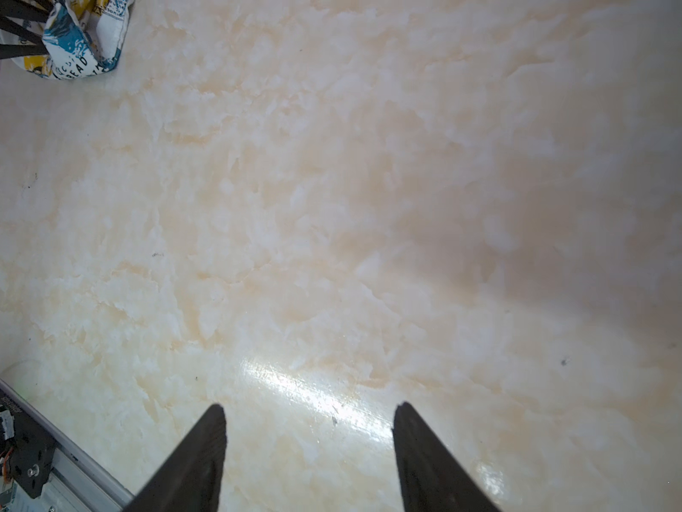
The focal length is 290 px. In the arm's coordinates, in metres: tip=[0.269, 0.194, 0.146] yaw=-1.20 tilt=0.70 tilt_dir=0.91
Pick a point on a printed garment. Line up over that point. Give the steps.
Printed garment: at (86, 44)
Going straight down, the gripper lands at: (373, 346)
Gap right in the image ≈ -0.316 m
Gap up in the image ≈ 0.306 m
Image right, in the arm's axes = (cos(yaw), sin(yaw)) = (cos(-1.20), sin(-1.20)) = (0.362, -0.932)
Image up, in the arm's axes = (-sin(yaw), cos(yaw)) = (0.932, 0.362)
Move = gap right × image right + gap up × image up = -0.316 × (0.362, -0.932) + 0.306 × (0.932, 0.362) = (0.171, 0.405) m
Target = tip + move = (0.269, 0.194) + (0.171, 0.405) = (0.440, 0.599) m
Length of the move = √(0.171² + 0.405²) = 0.440 m
Lined up before moving (within 0.02 m)? 0.440 ≥ 0.02, so no
